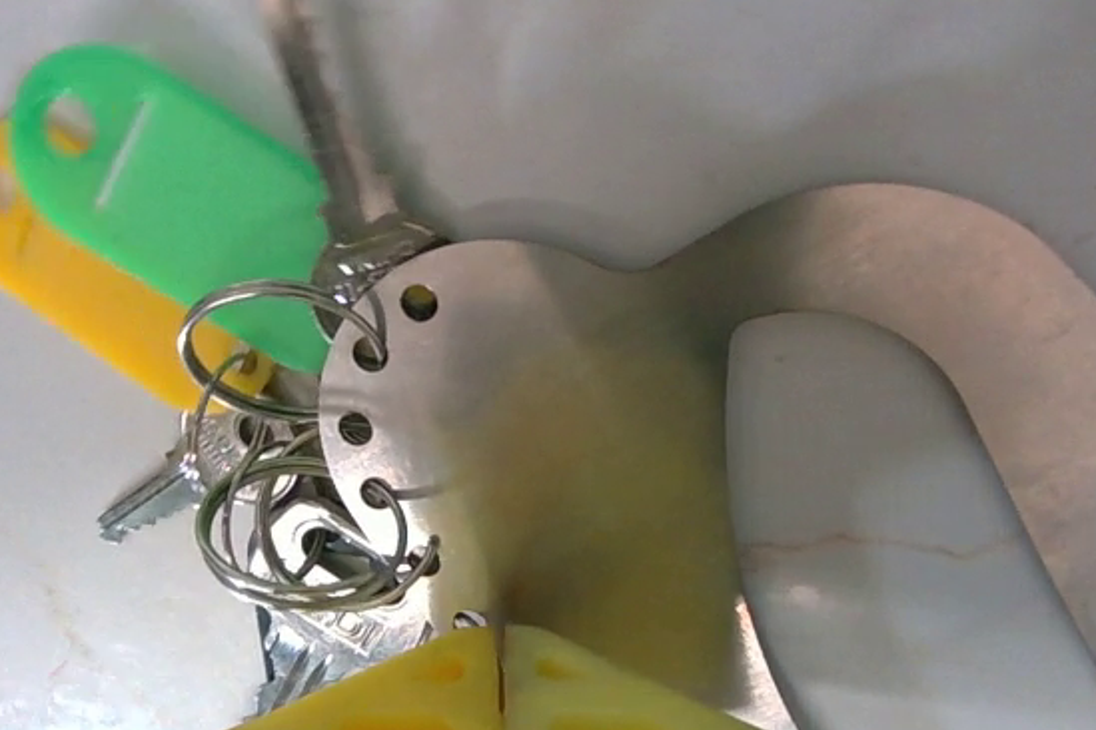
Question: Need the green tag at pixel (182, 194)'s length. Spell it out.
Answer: Four centimetres.

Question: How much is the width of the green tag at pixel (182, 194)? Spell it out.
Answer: Two centimetres.

